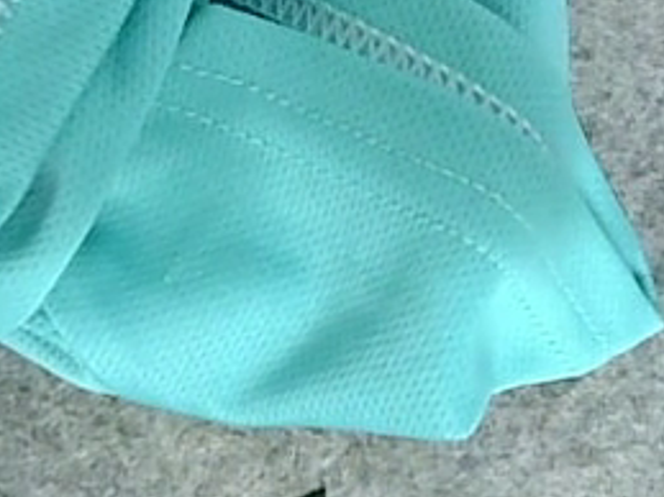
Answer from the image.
What depth would a depth sensor at the camera report for the teal shirt at pixel (206, 121)? Use millimetres.
Answer:
156 mm
Depth to pixel (567, 6), please. Use millimetres.
Answer:
173 mm
What distance separates pixel (49, 254) from the teal shirt at pixel (206, 121)? Use millimetres.
Answer:
27 mm
Range to pixel (49, 254)? Use millimetres.
Answer:
145 mm
the depth at pixel (401, 244)? Use millimetres.
Answer:
151 mm
depth of pixel (367, 37)
Use millimetres.
Answer:
153 mm
what is distance of pixel (408, 298) to the camera
Use millimetres.
Answer:
152 mm
the depth at pixel (373, 277)? Use millimetres.
Answer:
152 mm
